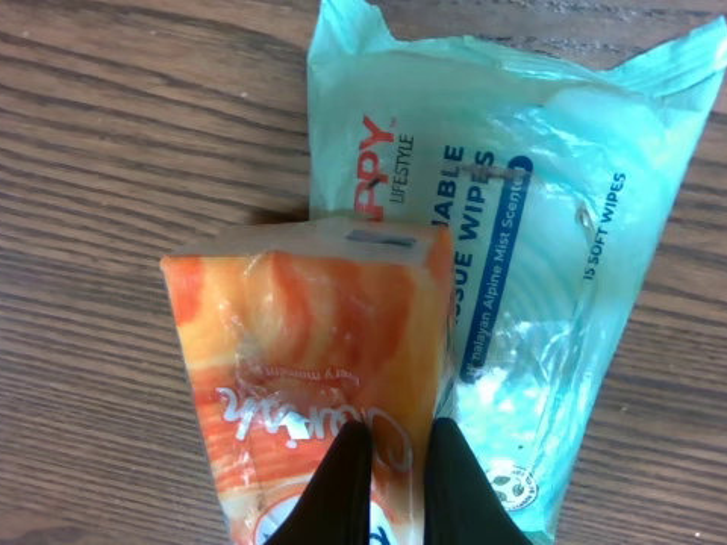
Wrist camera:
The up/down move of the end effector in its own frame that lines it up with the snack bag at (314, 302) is 30 mm up.
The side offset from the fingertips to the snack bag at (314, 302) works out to 12 mm to the left.
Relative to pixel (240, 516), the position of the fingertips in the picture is higher.
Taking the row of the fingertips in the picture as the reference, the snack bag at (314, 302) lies above it.
